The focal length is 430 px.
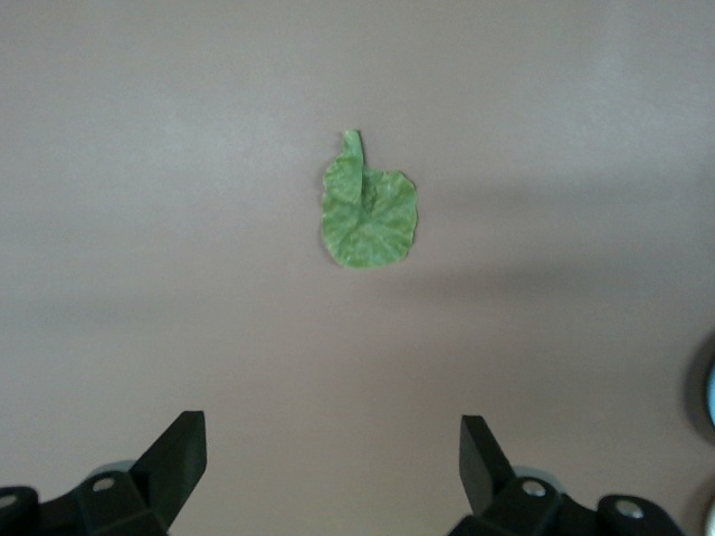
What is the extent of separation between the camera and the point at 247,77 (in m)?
0.444

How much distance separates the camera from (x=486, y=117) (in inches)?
17.71

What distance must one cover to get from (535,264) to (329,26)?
0.334 m

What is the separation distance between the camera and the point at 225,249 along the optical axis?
0.485 m

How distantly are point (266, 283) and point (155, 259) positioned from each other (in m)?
0.128

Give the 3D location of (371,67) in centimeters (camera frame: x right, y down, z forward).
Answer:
(1.1, -21.0, 44.1)

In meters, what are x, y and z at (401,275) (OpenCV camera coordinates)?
(0.046, 0.003, 0.489)

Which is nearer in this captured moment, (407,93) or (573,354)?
(407,93)

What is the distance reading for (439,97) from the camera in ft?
1.463

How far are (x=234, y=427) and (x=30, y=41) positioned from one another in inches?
18.62

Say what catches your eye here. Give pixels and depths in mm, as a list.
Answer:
- lettuce [368, 208]: 468 mm

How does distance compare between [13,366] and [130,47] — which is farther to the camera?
[13,366]

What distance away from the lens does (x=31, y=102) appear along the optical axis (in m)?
0.452

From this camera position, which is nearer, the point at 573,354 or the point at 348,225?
the point at 348,225

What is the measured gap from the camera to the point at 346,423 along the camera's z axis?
1.742 feet

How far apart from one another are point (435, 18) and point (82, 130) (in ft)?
1.268

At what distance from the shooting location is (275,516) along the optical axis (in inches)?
22.17

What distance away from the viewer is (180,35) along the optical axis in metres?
0.436
